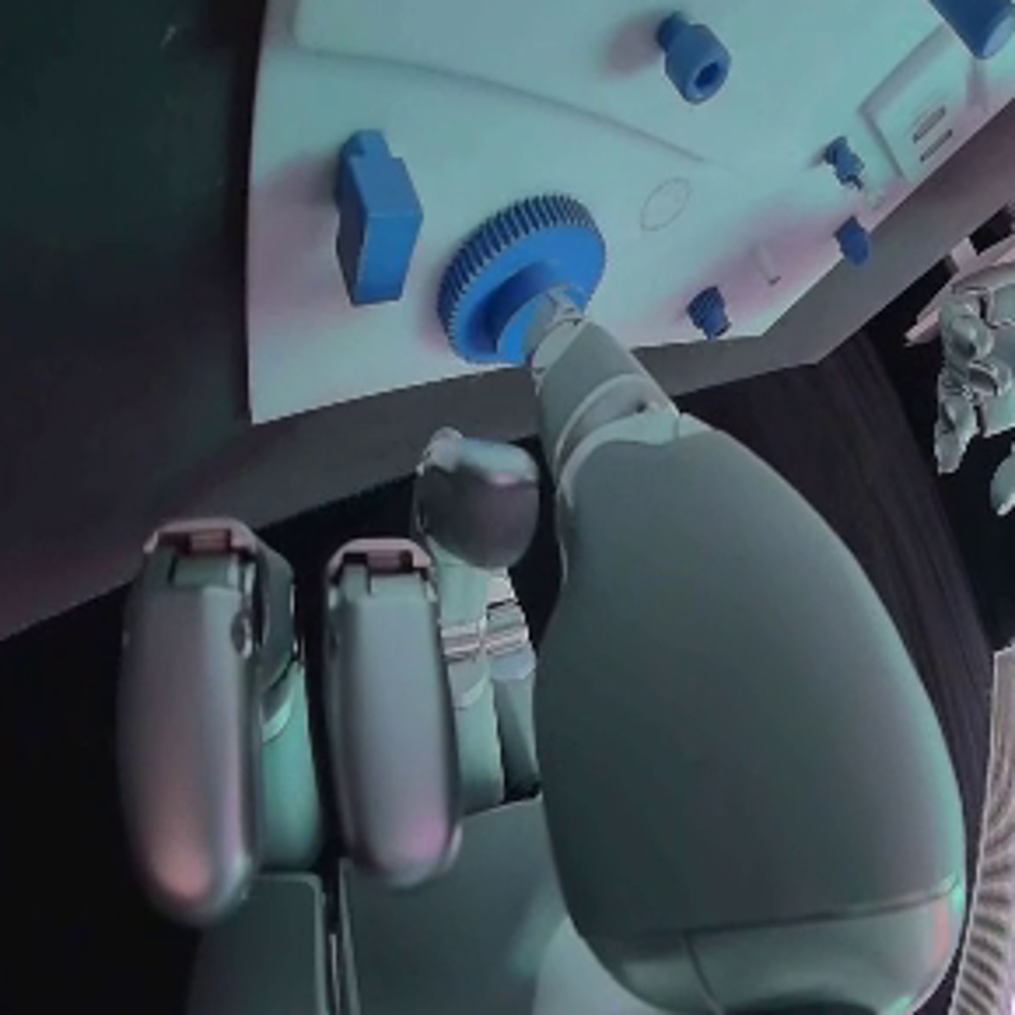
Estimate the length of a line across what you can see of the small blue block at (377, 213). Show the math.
Physical span: about 3.1 cm
Edges: (373, 130), (383, 301)
Apparent span = sqrt((383 - 373)^2 + (301 - 130)^2) = 171 px
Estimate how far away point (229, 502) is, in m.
0.17
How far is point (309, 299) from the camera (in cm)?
11.3
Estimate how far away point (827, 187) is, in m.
0.21
